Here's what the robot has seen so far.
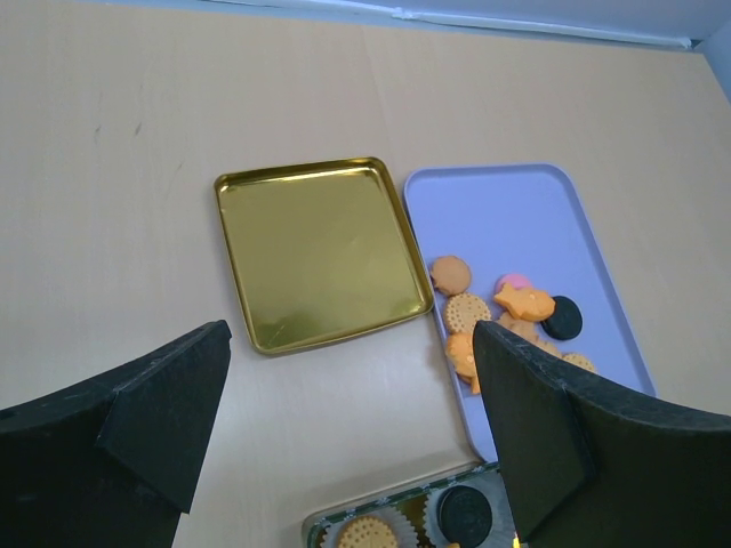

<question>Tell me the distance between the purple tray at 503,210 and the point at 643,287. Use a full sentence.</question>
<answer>The distance separating the purple tray at 503,210 and the point at 643,287 is roughly 19.1 centimetres.</answer>
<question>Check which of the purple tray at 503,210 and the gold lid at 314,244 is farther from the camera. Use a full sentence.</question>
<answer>Of the purple tray at 503,210 and the gold lid at 314,244, the one farther from the camera is the purple tray.</answer>
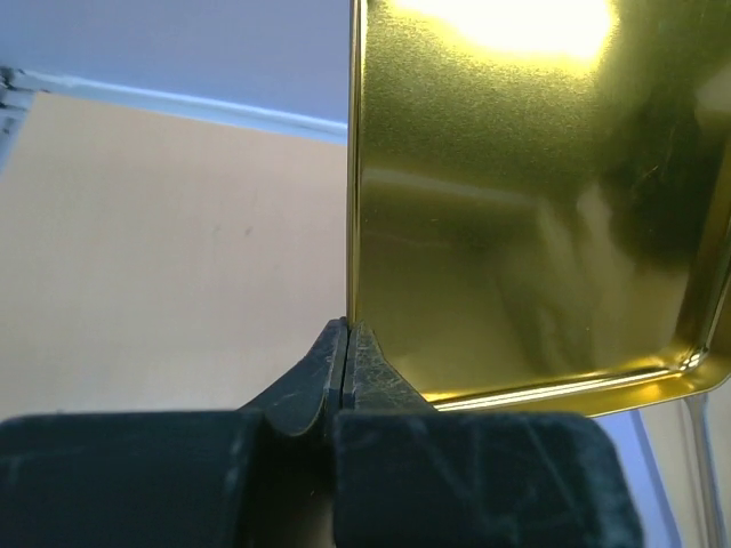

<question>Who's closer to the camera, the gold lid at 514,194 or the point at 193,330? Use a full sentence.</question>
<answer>Out of the gold lid at 514,194 and the point at 193,330, closest to the camera is the gold lid at 514,194.</answer>
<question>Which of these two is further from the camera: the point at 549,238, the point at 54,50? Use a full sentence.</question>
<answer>For the point at 549,238 versus the point at 54,50, the deeper object is the point at 54,50.</answer>
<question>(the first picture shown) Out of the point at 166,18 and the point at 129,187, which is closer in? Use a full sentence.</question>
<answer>Of the point at 166,18 and the point at 129,187, the shallower in depth is the point at 129,187.</answer>
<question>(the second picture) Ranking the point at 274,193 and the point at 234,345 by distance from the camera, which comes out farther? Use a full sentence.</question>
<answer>Measured from the camera, the farther of the point at 274,193 and the point at 234,345 is the point at 274,193.</answer>
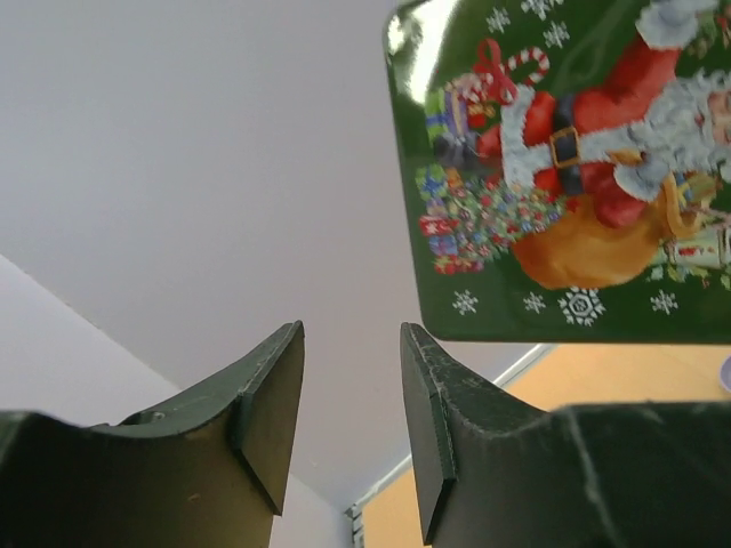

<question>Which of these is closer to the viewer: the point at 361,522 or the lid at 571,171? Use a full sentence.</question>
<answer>In this photo, of the point at 361,522 and the lid at 571,171, the one closer to the camera is the lid at 571,171.</answer>
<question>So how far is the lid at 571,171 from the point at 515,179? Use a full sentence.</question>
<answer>The point at 515,179 lies at a distance from the lid at 571,171 of about 2.3 centimetres.</answer>
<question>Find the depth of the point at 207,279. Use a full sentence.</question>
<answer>The point at 207,279 has a depth from the camera of 64.4 centimetres.</answer>
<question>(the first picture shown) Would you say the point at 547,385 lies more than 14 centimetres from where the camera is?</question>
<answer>no</answer>
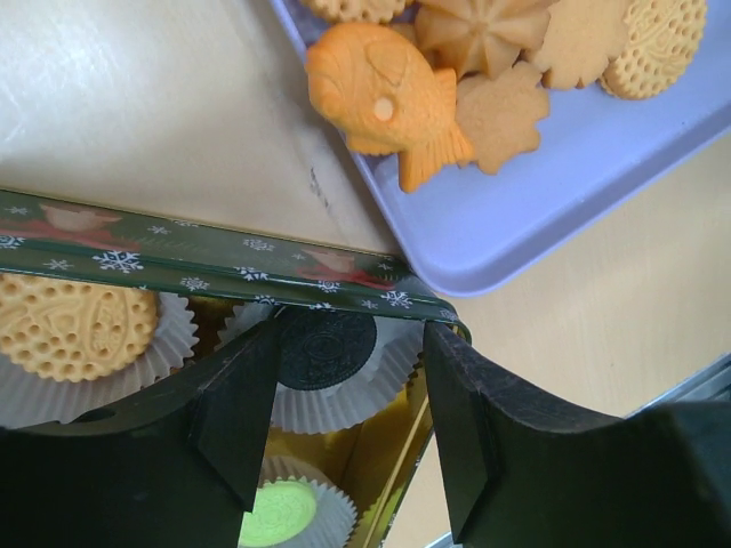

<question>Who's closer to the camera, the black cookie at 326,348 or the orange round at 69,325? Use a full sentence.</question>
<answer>Measured from the camera, the closer of the black cookie at 326,348 and the orange round at 69,325 is the orange round.</answer>
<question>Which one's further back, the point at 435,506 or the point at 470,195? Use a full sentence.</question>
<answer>Of the point at 435,506 and the point at 470,195, the more remote from the camera is the point at 435,506.</answer>
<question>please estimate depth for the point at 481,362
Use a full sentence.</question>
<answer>In camera coordinates, the point at 481,362 has a depth of 10.3 centimetres.</answer>
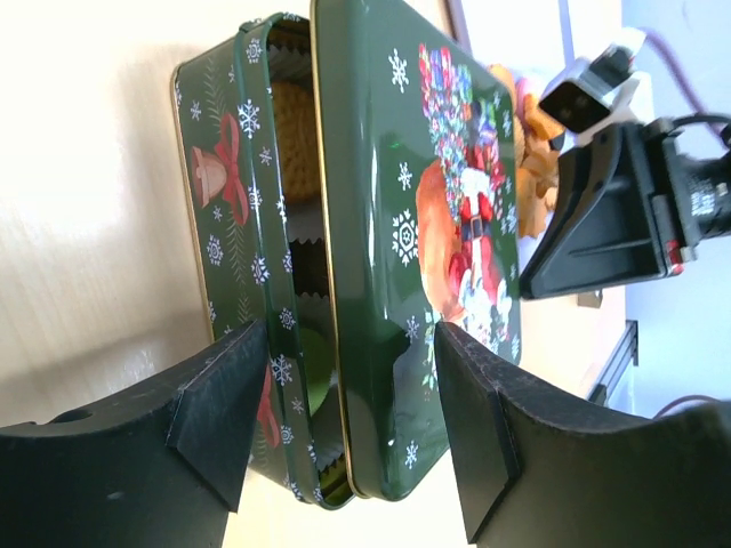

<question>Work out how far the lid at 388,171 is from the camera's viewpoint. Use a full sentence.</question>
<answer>The distance from the camera to the lid at 388,171 is 13.5 centimetres.</answer>
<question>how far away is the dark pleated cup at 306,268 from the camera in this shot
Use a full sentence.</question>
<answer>The estimated depth of the dark pleated cup at 306,268 from the camera is 15.1 centimetres.</answer>
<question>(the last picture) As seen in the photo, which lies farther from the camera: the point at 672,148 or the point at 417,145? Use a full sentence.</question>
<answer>Out of the point at 672,148 and the point at 417,145, the one further from the camera is the point at 672,148.</answer>
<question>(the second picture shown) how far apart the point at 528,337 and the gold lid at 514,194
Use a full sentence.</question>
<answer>The segment joining the point at 528,337 and the gold lid at 514,194 has a length of 5.7 centimetres.</answer>
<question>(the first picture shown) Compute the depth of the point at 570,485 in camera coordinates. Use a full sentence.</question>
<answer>The range from the camera to the point at 570,485 is 8.0 centimetres.</answer>
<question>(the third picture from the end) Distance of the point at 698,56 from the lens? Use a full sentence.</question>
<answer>Measured from the camera, the point at 698,56 is 15.8 centimetres away.</answer>
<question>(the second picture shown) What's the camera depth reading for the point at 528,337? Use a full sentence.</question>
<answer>From the lens, the point at 528,337 is about 17.7 centimetres away.</answer>
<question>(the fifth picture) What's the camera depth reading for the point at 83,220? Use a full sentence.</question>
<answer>The point at 83,220 is at a depth of 13.9 centimetres.</answer>
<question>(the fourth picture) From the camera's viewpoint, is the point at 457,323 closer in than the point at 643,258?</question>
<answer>yes</answer>
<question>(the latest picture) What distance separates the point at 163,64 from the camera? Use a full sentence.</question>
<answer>The point at 163,64 has a depth from the camera of 15.5 centimetres.</answer>
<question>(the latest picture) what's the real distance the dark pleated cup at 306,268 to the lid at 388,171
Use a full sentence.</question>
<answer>A straight line from the dark pleated cup at 306,268 to the lid at 388,171 would be 4.3 centimetres long.</answer>
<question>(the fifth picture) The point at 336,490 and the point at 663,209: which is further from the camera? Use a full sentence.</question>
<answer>Of the point at 336,490 and the point at 663,209, the one farther from the camera is the point at 663,209.</answer>
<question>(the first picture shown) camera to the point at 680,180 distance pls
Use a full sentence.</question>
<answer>Measured from the camera, the point at 680,180 is 60.1 centimetres away.</answer>
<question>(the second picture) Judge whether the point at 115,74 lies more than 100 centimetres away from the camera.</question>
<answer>no</answer>
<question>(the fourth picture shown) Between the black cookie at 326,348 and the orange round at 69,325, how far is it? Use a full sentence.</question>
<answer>The orange round at 69,325 and the black cookie at 326,348 are 8.1 centimetres apart.</answer>
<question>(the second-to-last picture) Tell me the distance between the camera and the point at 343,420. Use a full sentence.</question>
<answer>Relative to the camera, the point at 343,420 sits at a depth of 17.4 centimetres.</answer>
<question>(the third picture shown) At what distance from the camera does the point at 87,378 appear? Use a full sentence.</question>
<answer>The picture puts the point at 87,378 at a depth of 56.5 centimetres.</answer>
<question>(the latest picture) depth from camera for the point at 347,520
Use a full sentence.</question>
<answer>Relative to the camera, the point at 347,520 sits at a depth of 24.2 centimetres.</answer>
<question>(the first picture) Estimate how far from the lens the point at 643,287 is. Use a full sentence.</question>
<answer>Seen from the camera, the point at 643,287 lies at a depth of 51.5 centimetres.</answer>
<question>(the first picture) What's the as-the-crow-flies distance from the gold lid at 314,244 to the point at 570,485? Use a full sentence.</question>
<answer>The point at 570,485 lies at a distance from the gold lid at 314,244 of about 36.0 centimetres.</answer>
